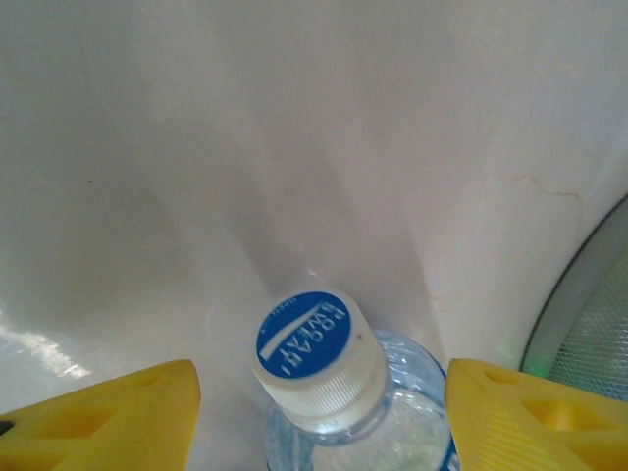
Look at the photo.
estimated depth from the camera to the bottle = 9 centimetres.
